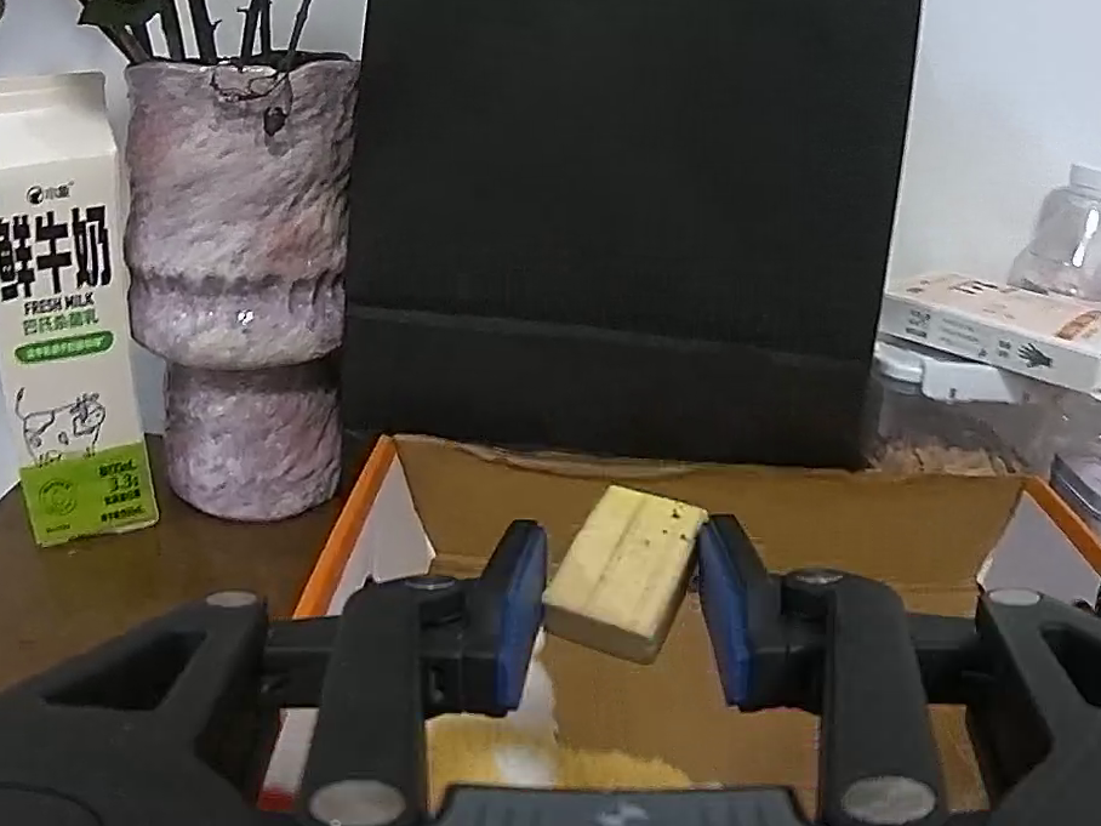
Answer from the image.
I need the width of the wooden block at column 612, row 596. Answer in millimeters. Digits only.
21
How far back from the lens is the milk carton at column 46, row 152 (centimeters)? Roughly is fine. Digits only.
36
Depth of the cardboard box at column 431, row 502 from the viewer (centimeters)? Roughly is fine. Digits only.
43
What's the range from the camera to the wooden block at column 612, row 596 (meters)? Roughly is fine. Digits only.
0.14
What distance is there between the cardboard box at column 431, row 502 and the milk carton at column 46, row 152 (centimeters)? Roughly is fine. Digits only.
25
